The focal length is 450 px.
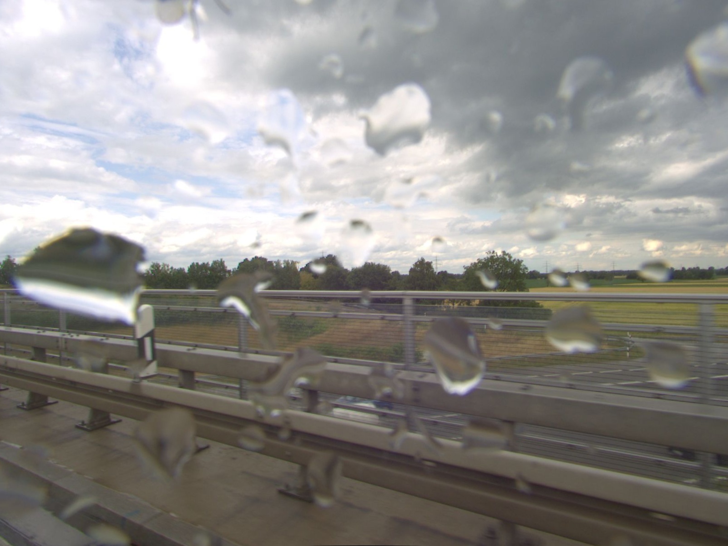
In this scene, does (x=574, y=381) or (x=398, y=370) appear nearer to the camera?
(x=574, y=381)

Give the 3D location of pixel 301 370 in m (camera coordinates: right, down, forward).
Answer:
(-5.81, 8.79, 41.66)

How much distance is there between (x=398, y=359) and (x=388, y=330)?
105 ft

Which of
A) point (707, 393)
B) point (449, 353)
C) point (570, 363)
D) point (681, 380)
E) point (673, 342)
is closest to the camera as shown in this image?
point (673, 342)

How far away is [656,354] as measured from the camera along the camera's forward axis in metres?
2.76

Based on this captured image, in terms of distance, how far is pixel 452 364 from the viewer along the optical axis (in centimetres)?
4626

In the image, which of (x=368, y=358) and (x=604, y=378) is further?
(x=368, y=358)

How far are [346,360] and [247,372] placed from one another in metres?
11.6

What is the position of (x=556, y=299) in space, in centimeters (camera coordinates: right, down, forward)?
(132, 17, 307)

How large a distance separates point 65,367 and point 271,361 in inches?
1634

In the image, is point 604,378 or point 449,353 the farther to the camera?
point 449,353

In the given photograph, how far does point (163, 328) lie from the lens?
363 cm

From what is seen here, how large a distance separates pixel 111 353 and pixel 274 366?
43.4 m

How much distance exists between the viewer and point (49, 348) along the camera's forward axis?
4.78 meters

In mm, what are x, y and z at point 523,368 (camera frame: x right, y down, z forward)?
(15261, 8818, 42824)

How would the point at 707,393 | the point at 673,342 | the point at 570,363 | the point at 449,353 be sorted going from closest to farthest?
the point at 673,342, the point at 707,393, the point at 570,363, the point at 449,353

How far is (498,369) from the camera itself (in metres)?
42.5

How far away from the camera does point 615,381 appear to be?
3682 centimetres

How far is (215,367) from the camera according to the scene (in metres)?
44.7

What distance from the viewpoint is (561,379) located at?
37.5 m

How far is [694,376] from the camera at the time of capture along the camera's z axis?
1506 inches

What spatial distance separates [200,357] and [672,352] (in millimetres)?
53461

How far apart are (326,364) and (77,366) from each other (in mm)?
37676
